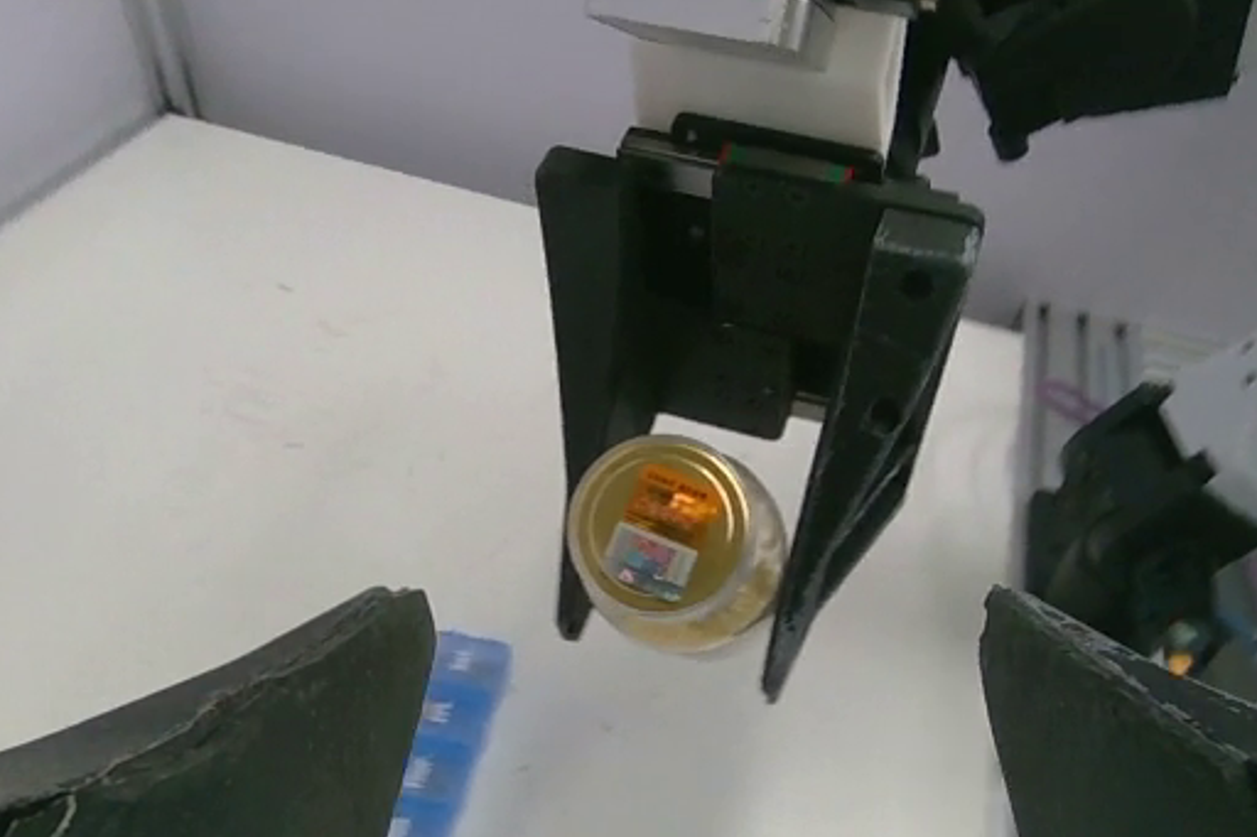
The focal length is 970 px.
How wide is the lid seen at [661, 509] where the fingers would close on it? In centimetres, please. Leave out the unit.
3.9

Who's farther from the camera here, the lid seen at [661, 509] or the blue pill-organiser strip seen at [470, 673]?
blue pill-organiser strip

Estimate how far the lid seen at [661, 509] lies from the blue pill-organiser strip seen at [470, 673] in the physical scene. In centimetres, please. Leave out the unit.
27.0

